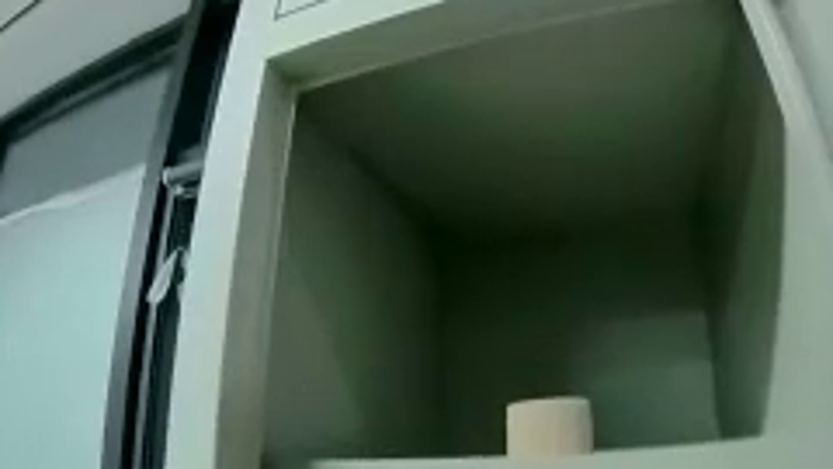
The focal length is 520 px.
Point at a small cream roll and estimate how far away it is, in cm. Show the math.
Location: (546, 422)
Edge pixels: (505, 429), (591, 429)
Apparent size = 591 - 505 = 86 px
True size ~ 4.1 cm
Depth = focal length * true size / apparent size = 520 * 4.1 / 86 = 24.8 cm
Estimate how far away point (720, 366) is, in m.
0.485
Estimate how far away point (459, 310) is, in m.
0.631
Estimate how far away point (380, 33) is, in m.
0.255
